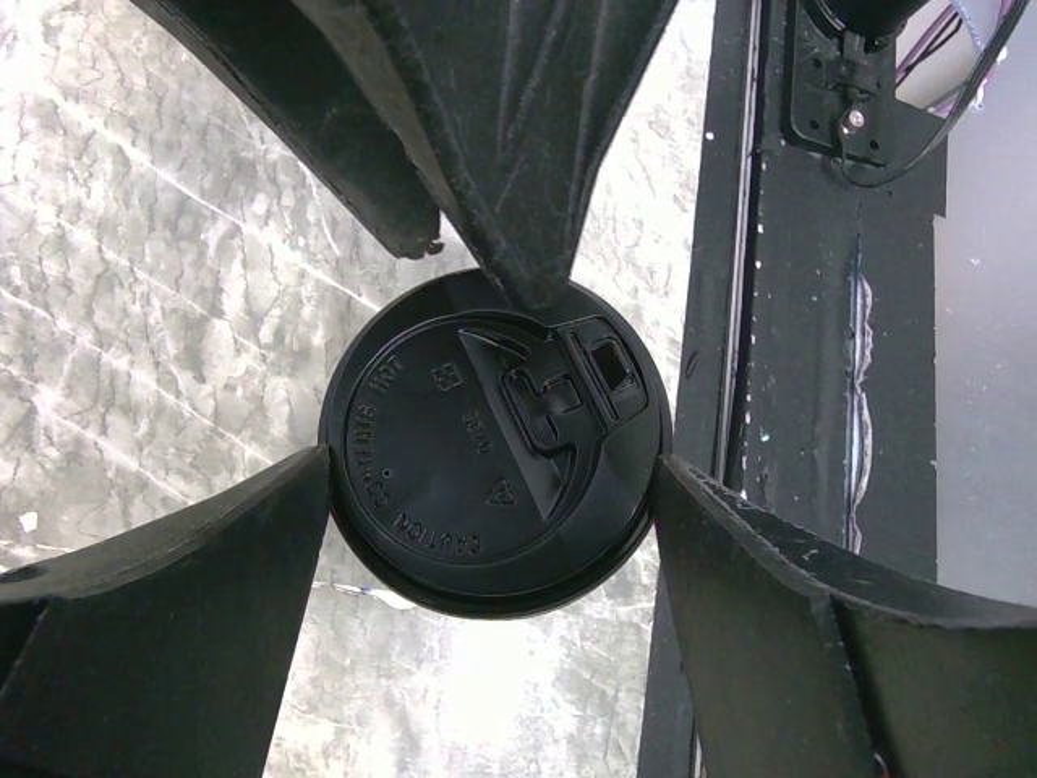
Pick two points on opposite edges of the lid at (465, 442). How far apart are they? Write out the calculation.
Physical size ~ 7.7 cm
Endpoints: (320, 423), (651, 467)
Size in pixels = sqrt((651 - 320)**2 + (467 - 423)**2) = 334 px
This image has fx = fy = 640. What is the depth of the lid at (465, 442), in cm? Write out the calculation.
Distance = focal length * physical size / size in pixels = 640 * 7.7 / 334 = 14.8 cm
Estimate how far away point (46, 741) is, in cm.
6.4
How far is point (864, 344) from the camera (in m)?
0.339
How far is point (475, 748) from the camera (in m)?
0.259
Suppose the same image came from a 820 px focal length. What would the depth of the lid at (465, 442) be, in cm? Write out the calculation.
Distance = focal length * physical size / size in pixels = 820 * 7.7 / 334 = 18.9 cm
